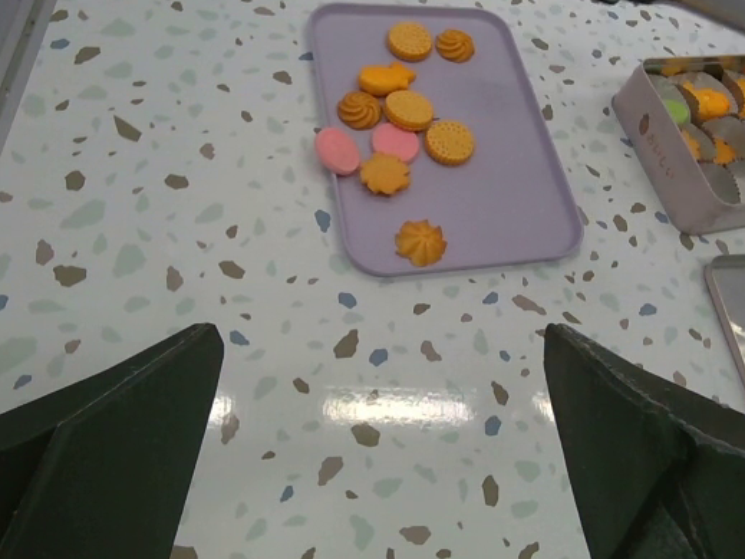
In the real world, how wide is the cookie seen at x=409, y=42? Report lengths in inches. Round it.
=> 2 inches.
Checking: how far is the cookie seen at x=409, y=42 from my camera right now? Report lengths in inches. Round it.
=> 22 inches.
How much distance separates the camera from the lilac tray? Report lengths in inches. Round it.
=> 20 inches.
